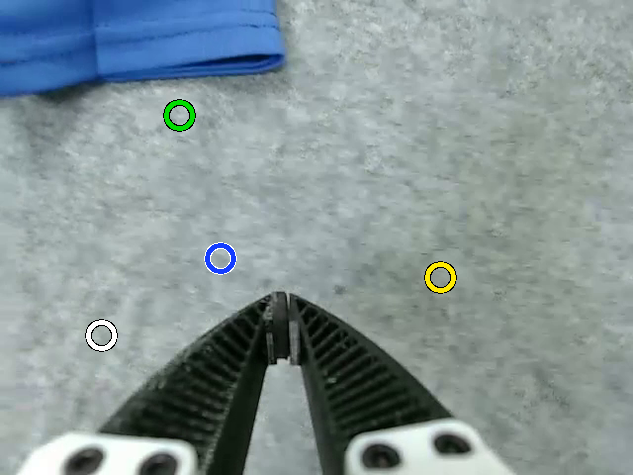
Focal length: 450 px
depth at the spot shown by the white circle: 169 millimeters
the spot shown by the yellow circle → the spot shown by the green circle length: 122 millimeters
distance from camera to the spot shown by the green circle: 176 millimeters
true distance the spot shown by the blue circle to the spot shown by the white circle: 52 millimeters
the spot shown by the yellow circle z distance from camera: 182 millimeters
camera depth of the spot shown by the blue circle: 174 millimeters
